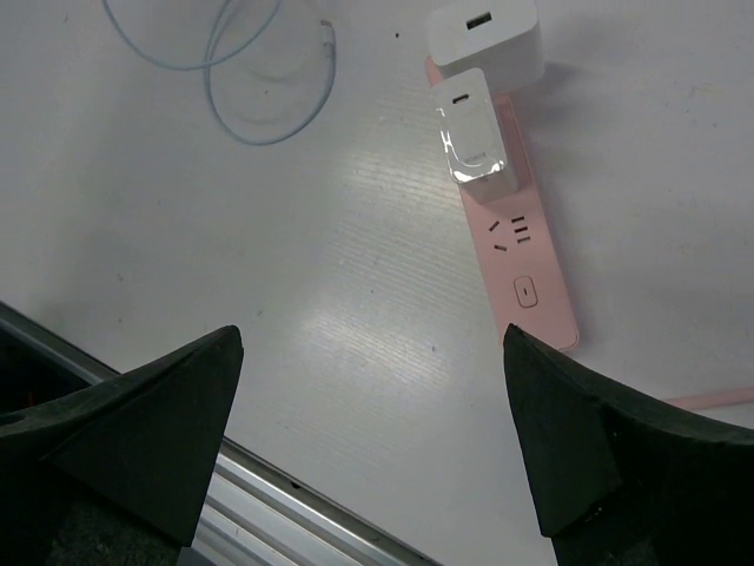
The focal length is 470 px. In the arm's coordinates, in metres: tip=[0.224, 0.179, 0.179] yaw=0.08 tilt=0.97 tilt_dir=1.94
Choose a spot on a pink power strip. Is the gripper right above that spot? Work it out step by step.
Pink power strip: at (522, 276)
Going straight down, the gripper lands at: (484, 317)
Error right in the image ≈ 0.028 m
Error up in the image ≈ 0.025 m
Image right, in the arm's axes = (cos(yaw), sin(yaw)) = (cos(0.08), sin(0.08)) = (0.997, 0.080)
Image up, in the arm's axes = (-sin(yaw), cos(yaw)) = (-0.080, 0.997)
Move = error right × image right + error up × image up = 0.028 × (0.997, 0.080) + 0.025 × (-0.080, 0.997) = (0.026, 0.027) m
New position = tip + move = (0.224, 0.179) + (0.026, 0.027) = (0.250, 0.206) m
Distance to move = √(0.026² + 0.027²) = 0.037 m
Lined up (within 0.02 m)? 0.037 ≥ 0.02, so no
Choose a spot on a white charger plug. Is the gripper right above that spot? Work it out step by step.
White charger plug: at (493, 35)
Going straight down, the gripper lands at: (484, 317)
Error right in the image ≈ 0.024 m
Error up in the image ≈ 0.142 m
Image right, in the arm's axes = (cos(yaw), sin(yaw)) = (cos(0.08), sin(0.08)) = (0.997, 0.080)
Image up, in the arm's axes = (-sin(yaw), cos(yaw)) = (-0.080, 0.997)
Move = error right × image right + error up × image up = 0.024 × (0.997, 0.080) + 0.142 × (-0.080, 0.997) = (0.013, 0.143) m
New position = tip + move = (0.224, 0.179) + (0.013, 0.143) = (0.237, 0.322) m
Distance to move = √(0.013² + 0.143²) = 0.144 m
Lined up (within 0.02 m)? 0.144 ≥ 0.02, so no
